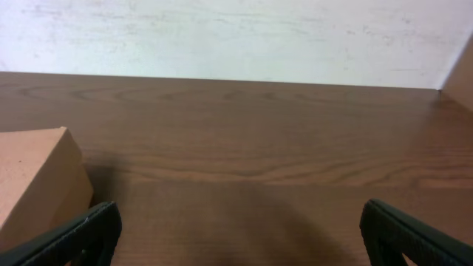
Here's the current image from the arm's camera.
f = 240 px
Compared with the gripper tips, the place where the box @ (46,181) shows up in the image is higher.
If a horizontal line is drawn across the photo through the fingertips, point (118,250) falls below it.
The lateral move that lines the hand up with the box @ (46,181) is 16.3 centimeters left.
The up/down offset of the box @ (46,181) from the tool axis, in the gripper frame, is 5.3 centimeters down.
